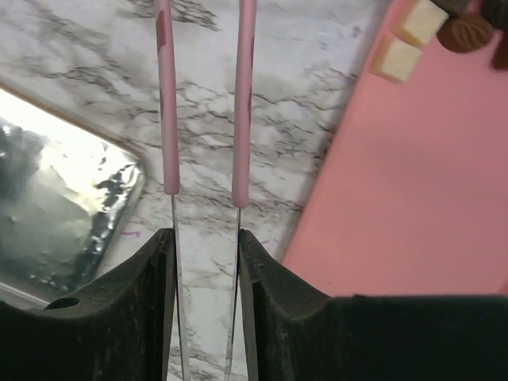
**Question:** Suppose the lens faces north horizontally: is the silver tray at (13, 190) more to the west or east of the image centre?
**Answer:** West.

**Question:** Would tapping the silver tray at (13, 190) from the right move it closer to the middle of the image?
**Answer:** No.

